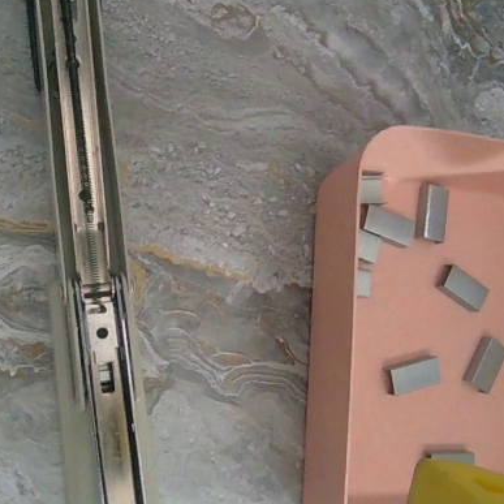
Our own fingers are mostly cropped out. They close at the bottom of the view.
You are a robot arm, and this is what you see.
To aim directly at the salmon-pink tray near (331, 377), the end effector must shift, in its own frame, down.
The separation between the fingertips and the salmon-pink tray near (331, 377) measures 12.2 cm.
